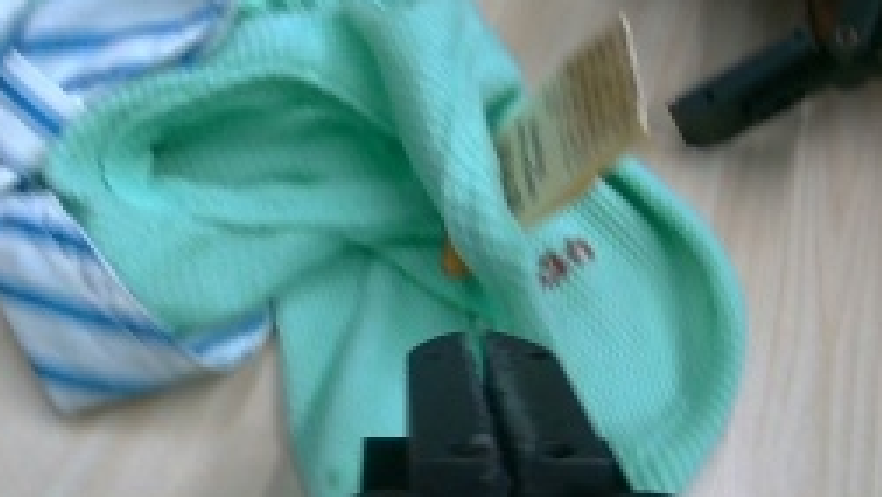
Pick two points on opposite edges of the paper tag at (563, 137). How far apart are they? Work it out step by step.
Physical span ≈ 3.6 cm
Opposite edges: (505, 193), (635, 71)
Apparent span = √((635 − 505)² + (193 − 71)²) = 178 px
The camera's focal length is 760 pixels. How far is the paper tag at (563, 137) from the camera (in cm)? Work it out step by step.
Depth = focal length × physical span / apparent span = 760 × 3.6 / 178 = 15.4 cm
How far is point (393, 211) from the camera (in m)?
0.182
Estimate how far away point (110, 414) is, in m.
0.163
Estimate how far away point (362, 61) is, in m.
0.177
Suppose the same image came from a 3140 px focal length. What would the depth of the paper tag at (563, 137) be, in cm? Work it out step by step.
Depth = focal length × physical span / apparent span = 3140 × 3.6 / 178 = 63.5 cm
